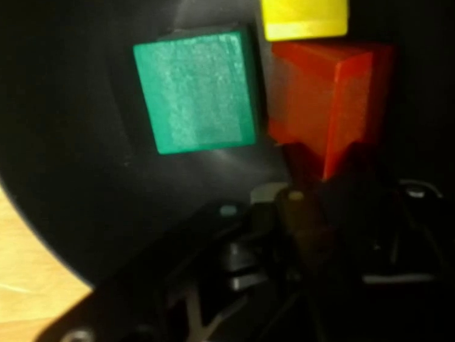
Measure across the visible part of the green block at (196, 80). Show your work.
Real span ≈ 4.4 cm
Edge pixels: (190, 32), (205, 149)
Span in pixels = sqrt((205 - 190)^2 + (149 - 32)^2) = 118 px
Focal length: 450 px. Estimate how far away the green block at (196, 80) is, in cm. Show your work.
Depth = focal length * real span / span in pixels = 450 * 4.4 / 118 = 16.8 cm
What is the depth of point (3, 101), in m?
0.14
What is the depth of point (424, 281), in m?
0.09
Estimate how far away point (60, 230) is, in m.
0.15
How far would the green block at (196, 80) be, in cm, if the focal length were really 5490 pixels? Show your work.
Depth = focal length * real span / span in pixels = 5490 * 4.4 / 118 = 204.7 cm
